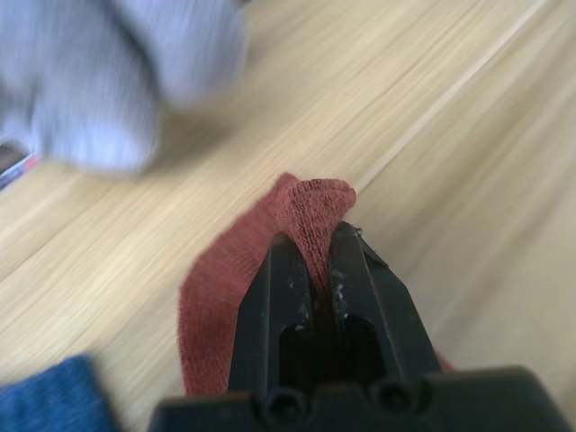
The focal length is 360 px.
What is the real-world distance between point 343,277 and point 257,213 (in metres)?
0.058

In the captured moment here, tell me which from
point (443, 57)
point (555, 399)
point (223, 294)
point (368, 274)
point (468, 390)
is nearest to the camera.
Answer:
point (468, 390)

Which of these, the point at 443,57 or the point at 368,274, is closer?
the point at 368,274

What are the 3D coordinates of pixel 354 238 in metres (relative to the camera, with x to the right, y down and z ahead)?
(0.014, 0.005, 0.080)

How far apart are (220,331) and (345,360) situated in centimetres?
4.2

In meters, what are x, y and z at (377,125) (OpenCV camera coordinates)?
(0.049, -0.050, 0.197)

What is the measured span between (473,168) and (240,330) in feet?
0.551

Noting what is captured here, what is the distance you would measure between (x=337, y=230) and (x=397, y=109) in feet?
0.475

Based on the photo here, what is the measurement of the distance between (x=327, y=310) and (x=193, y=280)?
5.2 centimetres

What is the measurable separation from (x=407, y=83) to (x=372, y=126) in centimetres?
4.1

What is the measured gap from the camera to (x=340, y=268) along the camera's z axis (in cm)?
7.2

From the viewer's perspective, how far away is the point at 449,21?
0.236m

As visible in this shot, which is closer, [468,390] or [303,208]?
[468,390]

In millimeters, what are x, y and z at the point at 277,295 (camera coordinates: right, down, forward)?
(-2, 16, 69)

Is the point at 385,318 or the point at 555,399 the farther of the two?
the point at 555,399

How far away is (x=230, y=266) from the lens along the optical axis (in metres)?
0.108

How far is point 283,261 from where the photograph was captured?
0.251ft

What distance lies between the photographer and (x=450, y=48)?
0.740ft

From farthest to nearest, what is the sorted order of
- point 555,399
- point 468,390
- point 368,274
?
point 555,399, point 368,274, point 468,390

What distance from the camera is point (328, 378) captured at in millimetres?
66

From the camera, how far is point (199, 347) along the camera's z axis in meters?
0.095

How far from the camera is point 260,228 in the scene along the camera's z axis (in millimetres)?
116

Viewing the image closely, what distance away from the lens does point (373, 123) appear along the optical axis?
0.648 ft
